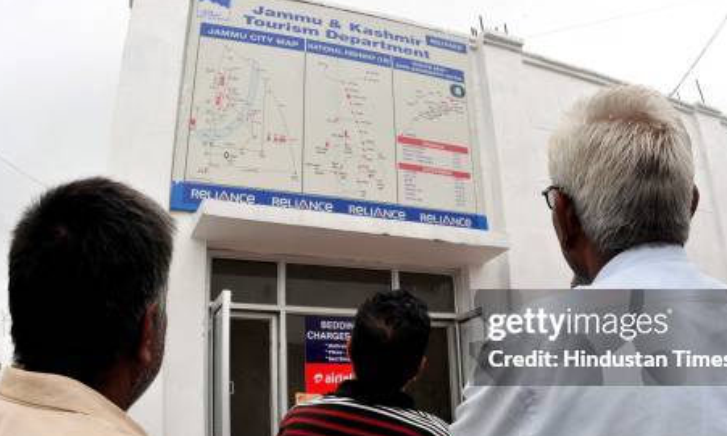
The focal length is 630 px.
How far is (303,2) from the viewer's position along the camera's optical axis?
6822 millimetres

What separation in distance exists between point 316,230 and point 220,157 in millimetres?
1148

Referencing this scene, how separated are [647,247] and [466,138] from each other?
6.06 m

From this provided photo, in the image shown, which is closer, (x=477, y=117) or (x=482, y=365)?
(x=482, y=365)

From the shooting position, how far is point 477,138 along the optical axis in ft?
23.0

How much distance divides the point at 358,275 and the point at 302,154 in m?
1.32

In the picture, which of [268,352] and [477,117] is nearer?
[268,352]

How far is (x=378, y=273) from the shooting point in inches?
252

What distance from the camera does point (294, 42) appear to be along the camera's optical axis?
6617 mm

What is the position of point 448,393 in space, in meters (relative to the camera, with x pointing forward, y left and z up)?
(6.25, -0.85, -1.74)

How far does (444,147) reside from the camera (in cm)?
680

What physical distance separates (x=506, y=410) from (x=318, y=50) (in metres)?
6.16

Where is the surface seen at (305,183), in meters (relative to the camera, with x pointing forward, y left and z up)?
(6.14, 0.56, 0.33)

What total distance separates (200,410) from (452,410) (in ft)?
8.12

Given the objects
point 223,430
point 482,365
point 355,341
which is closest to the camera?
point 482,365

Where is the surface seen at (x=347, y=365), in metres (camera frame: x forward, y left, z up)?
(5.82, 0.15, -1.36)

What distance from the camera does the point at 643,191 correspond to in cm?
101

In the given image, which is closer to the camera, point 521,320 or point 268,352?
point 521,320

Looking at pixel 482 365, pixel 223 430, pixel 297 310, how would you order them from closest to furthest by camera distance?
pixel 482 365 < pixel 223 430 < pixel 297 310

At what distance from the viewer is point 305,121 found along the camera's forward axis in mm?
6356

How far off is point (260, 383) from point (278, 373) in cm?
17

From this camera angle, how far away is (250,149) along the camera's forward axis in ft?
19.9

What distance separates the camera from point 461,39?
7.40 m
